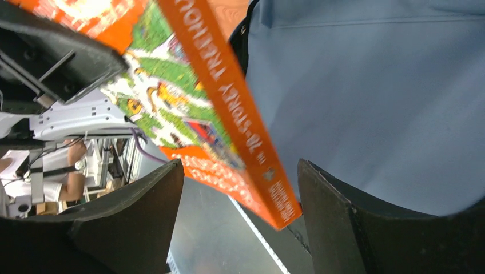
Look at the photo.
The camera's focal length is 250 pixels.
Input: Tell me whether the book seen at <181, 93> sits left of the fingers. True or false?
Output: true
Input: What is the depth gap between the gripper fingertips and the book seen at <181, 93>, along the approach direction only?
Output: Looks like 1.8cm.
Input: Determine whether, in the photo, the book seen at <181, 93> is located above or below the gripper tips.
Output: In the photo, the book seen at <181, 93> is above the gripper tips.
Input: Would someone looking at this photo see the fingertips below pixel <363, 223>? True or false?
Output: False.
